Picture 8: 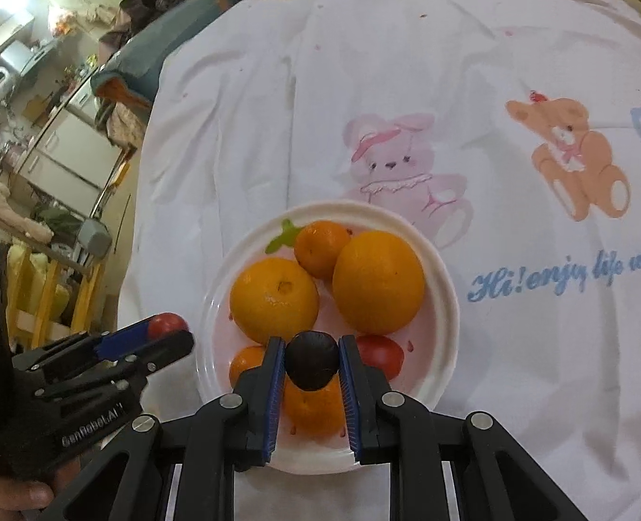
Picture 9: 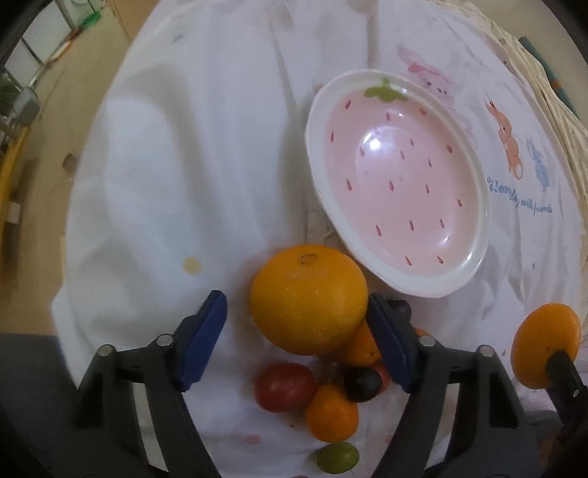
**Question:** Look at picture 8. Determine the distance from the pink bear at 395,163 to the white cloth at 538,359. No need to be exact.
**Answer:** 0.18 meters

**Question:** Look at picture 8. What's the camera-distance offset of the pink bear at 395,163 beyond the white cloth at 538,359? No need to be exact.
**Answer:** 0.10 meters

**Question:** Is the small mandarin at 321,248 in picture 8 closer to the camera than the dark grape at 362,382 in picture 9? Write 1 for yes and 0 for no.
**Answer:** 0

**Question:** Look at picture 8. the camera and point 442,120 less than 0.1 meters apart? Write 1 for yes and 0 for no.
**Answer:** 0

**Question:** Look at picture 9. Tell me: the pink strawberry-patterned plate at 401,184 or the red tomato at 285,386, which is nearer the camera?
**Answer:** the red tomato

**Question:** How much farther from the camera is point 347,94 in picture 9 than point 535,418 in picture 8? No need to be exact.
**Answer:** 0.04 meters

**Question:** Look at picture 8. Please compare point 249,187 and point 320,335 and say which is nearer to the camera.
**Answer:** point 320,335

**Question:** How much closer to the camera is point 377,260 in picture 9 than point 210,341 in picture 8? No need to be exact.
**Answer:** 0.09 meters

